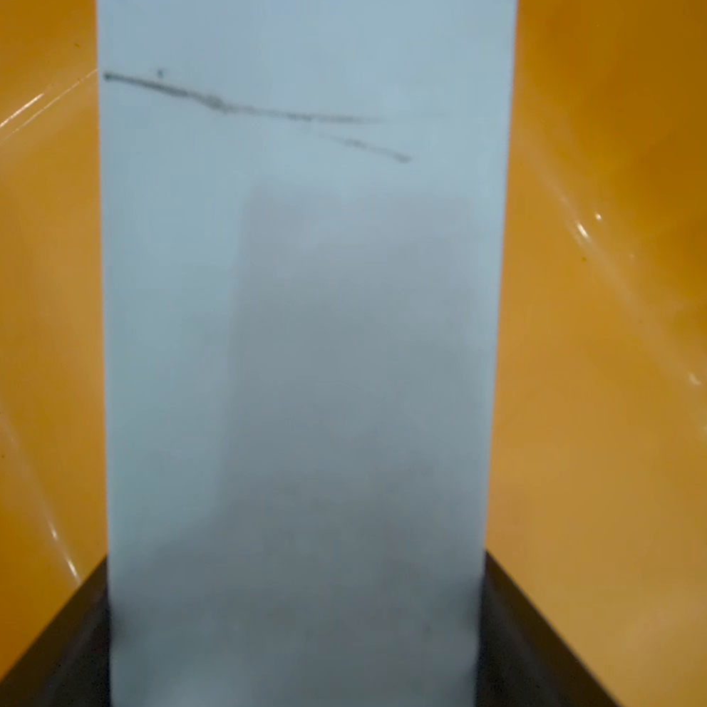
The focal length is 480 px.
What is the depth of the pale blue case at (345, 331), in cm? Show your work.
True span ≈ 6.2 cm
Edge pixels: (103, 331), (497, 331)
Apparent span = 497 − 103 = 394 px
Distance from the camera = focal length × true span / apparent span = 480 × 6.2 / 394 = 7.6 cm
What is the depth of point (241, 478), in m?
0.076
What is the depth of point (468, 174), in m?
0.075
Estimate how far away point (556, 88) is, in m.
0.147
